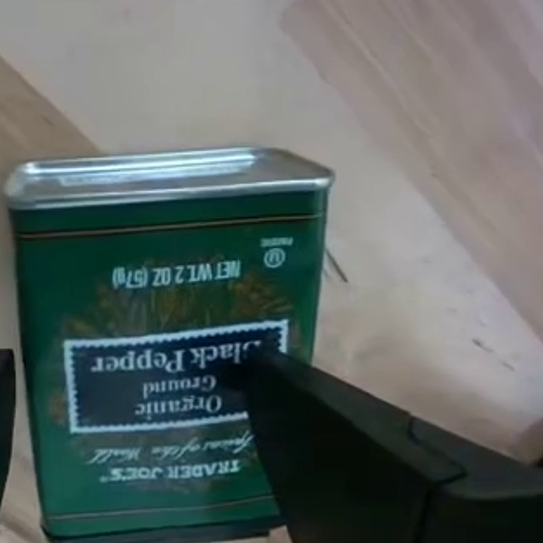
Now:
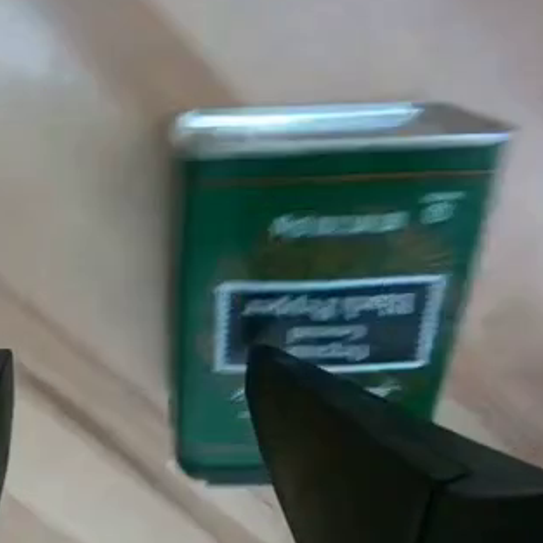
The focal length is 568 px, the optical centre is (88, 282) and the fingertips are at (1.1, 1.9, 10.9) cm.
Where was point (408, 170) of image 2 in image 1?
[239, 217]
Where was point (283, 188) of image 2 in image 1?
[117, 237]
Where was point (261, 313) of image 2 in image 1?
[108, 370]
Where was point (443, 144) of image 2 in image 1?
[269, 190]
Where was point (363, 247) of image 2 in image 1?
[203, 296]
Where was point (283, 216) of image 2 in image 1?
[119, 267]
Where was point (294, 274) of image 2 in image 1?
[137, 328]
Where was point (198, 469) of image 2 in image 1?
[65, 540]
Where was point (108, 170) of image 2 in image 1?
out of view
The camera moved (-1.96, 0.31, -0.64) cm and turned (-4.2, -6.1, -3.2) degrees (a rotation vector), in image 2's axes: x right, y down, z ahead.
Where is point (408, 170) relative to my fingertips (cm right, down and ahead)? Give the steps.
Match in image 1: (239, 217)
Lens distortion: small
With the camera's turn undone = (239, 217) rotated by (4.2, 6.1, 3.2) degrees = (313, 182)
Disparity in x = 313 - 408 = -95 px
Pixels from centre = 313 - 88 = 225 px
Depth = (focal length * move right - pixels from centre * move ahead) / disparity = (568 * (-1.96) - 225 * (-0.64)) / (-95) = (-1113.28 - (-144)) / (-95) = -969.28 / (-95) = 10.2 cm
Right of the camera = (x - centre x) * depth / focal length = (408 - 88) * 10.2 / 568 = 5.7 cm
Down from the camera = (y - centre y) * depth / focal length = (170 - 282) * 10.2 / 568 = -2.0 cm
Offset = (right, down, depth) - fingertips = (5.7, -2.0, 10.2) - (1.1, 1.9, 10.9) = (4.6, -3.9, -0.7) cm
Is that point where the fingertips would close? no
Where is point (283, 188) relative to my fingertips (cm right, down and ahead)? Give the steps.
Match in image 1: (117, 237)
Lens distortion: small
With the camera's turn undone = (117, 237) rotated by (4.2, 6.1, 3.2) degrees = (182, 197)
Disparity in x = 182 - 283 = -101 px
Pixels from centre = 182 - 88 = 94 px
Depth = (focal length * move right - pixels from centre * move ahead) / disparity = (568 * (-1.96) - 94 * (-0.64)) / (-101) = (-1113.28 - (-60.16)) / (-101) = -1053.12 / (-101) = 10.4 cm
Right of the camera = (x - centre x) * depth / focal length = (283 - 88) * 10.4 / 568 = 3.6 cm
Down from the camera = (y - centre y) * depth / focal length = (188 - 282) * 10.4 / 568 = -1.7 cm
Offset = (right, down, depth) - fingertips = (3.6, -1.7, 10.4) - (1.1, 1.9, 10.9) = (2.5, -3.6, -0.5) cm
Is that point where the fingertips would close? no
